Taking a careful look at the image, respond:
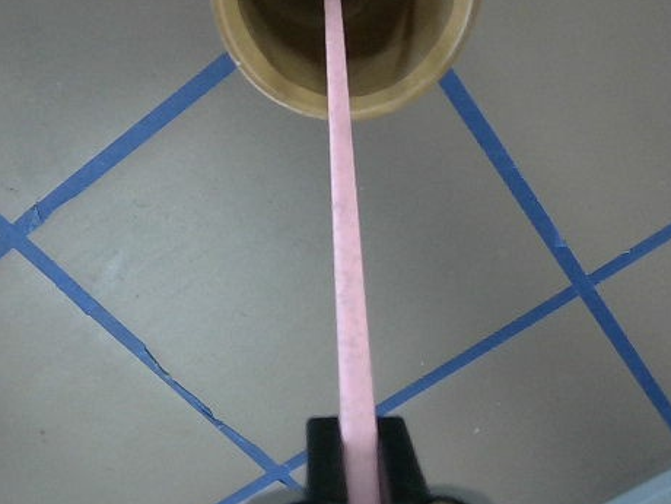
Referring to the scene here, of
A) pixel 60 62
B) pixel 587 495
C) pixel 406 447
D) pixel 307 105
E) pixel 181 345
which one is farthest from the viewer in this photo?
pixel 587 495

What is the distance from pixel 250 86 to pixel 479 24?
120 mm

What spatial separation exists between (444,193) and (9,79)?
237 mm

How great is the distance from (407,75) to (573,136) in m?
0.187

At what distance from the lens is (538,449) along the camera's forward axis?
0.493 meters

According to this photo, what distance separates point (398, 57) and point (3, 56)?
20.5cm

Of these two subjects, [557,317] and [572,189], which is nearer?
[572,189]

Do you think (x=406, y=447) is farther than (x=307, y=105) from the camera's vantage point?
No

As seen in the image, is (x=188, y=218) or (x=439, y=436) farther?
(x=439, y=436)

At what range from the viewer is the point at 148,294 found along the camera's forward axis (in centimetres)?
39.5

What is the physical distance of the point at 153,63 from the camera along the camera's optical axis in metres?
0.328

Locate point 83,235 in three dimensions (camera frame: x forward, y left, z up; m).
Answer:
(0.372, 0.140, 0.009)

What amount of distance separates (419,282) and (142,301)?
0.544 feet

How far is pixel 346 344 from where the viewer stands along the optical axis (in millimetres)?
157

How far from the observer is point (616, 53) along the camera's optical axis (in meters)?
0.352

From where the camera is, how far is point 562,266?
0.417 m

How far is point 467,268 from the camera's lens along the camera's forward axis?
41.0cm

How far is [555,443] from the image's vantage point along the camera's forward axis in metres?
0.492

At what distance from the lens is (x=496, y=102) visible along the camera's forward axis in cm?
35.9

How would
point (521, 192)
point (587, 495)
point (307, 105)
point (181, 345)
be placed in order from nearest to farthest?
point (307, 105) < point (521, 192) < point (181, 345) < point (587, 495)

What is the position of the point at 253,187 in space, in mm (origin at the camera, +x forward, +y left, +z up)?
(368, 45, 35)

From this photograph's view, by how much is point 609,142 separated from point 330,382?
0.222 metres

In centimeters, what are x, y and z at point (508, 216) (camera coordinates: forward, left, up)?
(39.5, -10.0, 2.1)
